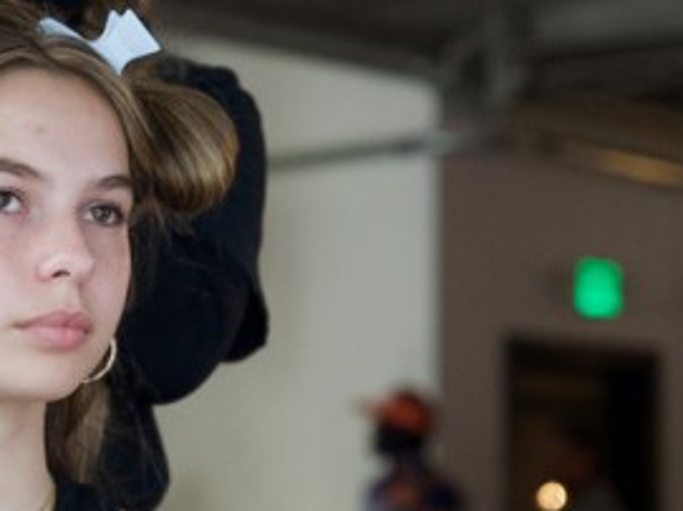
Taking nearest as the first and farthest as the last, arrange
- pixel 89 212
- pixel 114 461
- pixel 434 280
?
1. pixel 89 212
2. pixel 114 461
3. pixel 434 280

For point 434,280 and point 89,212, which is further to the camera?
point 434,280

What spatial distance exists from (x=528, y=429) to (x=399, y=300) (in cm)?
88

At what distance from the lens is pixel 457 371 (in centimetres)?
912

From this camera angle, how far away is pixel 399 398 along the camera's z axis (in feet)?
26.8

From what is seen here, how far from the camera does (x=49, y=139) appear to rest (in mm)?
1508

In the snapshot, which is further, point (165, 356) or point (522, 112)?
point (522, 112)

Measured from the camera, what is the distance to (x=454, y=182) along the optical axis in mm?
9194

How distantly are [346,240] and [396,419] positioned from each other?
4.33 ft

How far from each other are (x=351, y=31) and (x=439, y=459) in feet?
4.88

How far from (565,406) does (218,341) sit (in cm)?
808

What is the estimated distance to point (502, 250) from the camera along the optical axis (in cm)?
938

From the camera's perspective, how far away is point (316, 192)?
9436 mm

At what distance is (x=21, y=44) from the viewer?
1.56m

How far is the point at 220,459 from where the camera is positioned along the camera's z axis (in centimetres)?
949

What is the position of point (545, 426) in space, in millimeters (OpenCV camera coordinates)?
(753, 632, 9740)

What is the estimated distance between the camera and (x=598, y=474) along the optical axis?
8.84m

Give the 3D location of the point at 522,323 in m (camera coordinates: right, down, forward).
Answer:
(0.65, 0.24, 9.43)

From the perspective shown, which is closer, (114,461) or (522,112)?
(114,461)

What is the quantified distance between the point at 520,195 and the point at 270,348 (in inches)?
41.3

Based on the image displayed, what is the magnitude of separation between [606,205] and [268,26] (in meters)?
2.02

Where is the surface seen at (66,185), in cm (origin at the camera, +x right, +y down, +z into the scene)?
(-16, -4, 150)

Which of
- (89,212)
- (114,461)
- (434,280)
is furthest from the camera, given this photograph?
(434,280)
